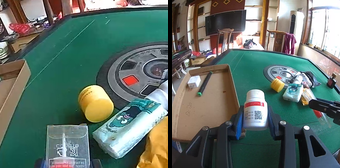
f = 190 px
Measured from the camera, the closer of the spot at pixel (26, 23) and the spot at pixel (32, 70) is the spot at pixel (32, 70).
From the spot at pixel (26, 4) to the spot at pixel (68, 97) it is 283.7 centimeters.
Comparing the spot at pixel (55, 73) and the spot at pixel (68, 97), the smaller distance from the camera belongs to the spot at pixel (68, 97).
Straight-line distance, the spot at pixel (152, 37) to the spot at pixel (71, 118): 28.1 centimeters.
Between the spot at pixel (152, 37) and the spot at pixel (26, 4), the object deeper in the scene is the spot at pixel (26, 4).
